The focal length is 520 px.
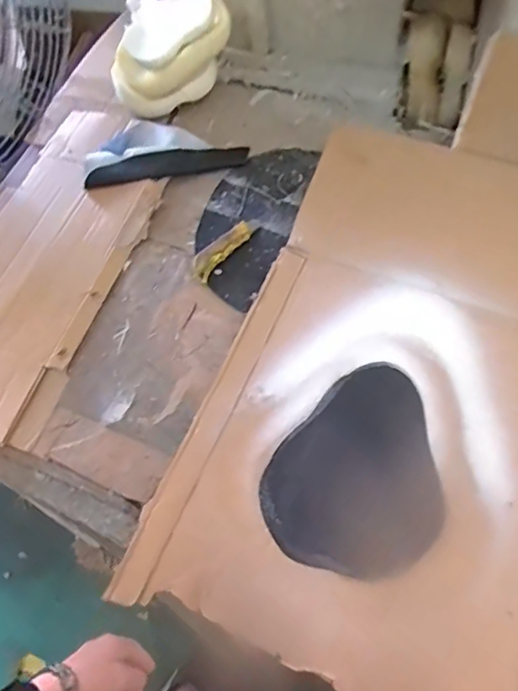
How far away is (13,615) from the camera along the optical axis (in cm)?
141.1

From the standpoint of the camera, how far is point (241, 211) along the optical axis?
89.0cm

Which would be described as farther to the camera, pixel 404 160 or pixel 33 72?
pixel 33 72

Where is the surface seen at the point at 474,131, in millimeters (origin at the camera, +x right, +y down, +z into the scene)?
(330, -327, 788)

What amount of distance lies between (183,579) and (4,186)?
0.796m

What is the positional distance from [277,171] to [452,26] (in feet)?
1.269

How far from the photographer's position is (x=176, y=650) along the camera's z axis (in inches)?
50.91

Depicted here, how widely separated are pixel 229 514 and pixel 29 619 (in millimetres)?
1072

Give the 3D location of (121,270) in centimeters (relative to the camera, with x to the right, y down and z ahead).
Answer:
(-22.3, -12.2, 83.6)

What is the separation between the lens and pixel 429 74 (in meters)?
0.912

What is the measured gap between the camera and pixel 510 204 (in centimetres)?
79.2

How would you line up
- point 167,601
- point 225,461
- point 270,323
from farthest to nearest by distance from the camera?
point 270,323 → point 225,461 → point 167,601

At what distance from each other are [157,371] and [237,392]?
126 mm

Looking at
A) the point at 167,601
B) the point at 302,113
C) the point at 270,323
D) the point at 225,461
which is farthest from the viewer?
the point at 302,113

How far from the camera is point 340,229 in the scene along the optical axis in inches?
32.26

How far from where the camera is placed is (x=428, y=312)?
0.773 meters

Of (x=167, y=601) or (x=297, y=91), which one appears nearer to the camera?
(x=167, y=601)

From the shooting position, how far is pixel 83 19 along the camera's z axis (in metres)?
1.290

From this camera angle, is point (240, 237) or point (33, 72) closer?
point (240, 237)

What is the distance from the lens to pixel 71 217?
34.72 inches

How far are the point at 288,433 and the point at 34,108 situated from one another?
868 millimetres

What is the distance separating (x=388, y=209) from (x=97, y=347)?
1.636 feet

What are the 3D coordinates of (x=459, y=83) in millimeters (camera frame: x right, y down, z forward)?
(357, -466, 918)
